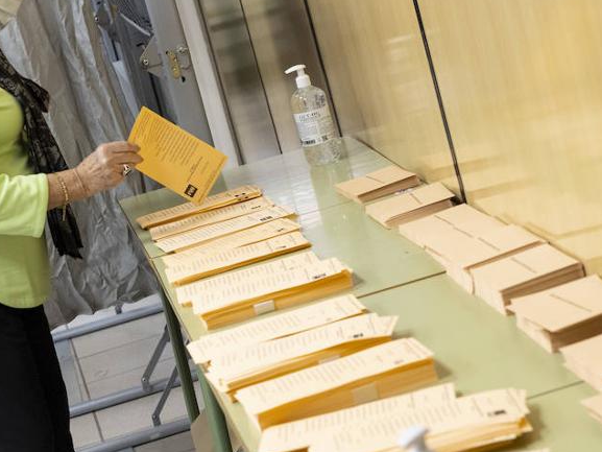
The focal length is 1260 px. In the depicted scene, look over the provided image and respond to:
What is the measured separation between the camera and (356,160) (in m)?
3.37

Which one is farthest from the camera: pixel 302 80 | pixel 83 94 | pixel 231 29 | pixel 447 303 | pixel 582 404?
pixel 231 29

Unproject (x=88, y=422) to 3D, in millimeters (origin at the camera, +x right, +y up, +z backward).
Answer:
(-762, -704, -4587)

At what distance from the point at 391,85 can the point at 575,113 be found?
3.73 feet

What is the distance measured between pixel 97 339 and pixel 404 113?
9.71 ft

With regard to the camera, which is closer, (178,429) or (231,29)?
(178,429)

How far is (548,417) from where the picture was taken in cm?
161

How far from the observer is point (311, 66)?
383 cm

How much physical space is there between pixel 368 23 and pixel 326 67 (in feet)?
2.36

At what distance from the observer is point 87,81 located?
13.0 ft

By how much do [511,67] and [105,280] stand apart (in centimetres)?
232

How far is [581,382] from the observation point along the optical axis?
5.55 ft

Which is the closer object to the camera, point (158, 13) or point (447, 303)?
point (447, 303)

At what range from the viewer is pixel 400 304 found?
7.10ft

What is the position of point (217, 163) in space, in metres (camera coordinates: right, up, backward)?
(-0.20, 0.15, -3.06)

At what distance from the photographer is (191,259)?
2.71 m

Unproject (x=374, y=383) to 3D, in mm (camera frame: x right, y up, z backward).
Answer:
(104, -224, -1790)

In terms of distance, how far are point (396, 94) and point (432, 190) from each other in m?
0.32

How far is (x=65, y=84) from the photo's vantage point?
13.0 feet

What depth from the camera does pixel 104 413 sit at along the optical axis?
4635mm

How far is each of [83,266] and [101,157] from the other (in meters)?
1.43

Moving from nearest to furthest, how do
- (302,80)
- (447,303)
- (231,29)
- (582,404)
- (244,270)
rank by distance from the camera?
(582,404)
(447,303)
(244,270)
(302,80)
(231,29)

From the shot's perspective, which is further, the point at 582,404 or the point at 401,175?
the point at 401,175
